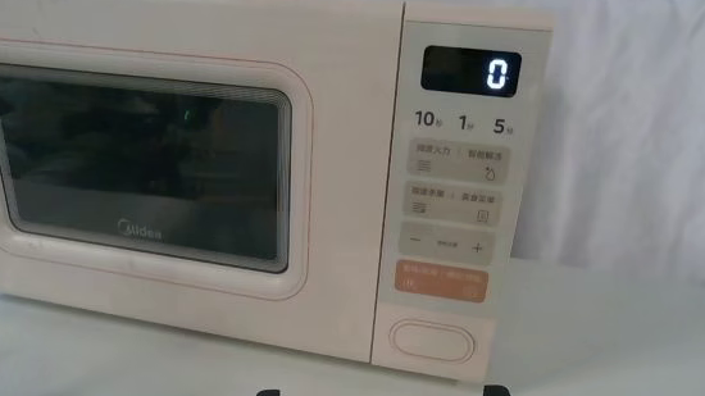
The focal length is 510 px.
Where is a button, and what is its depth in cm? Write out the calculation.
Pixel: (437, 341)
Opposite edges: (391, 335), (473, 347)
Apparent size = sqrt((473 - 391)^2 + (347 - 335)^2) = 83 px
True size ≈ 5.6 cm
Depth = focal length * true size / apparent size = 510 * 5.6 / 83 = 34.4 cm
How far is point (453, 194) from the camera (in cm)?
30.6
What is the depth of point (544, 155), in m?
0.64
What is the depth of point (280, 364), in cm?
37.6
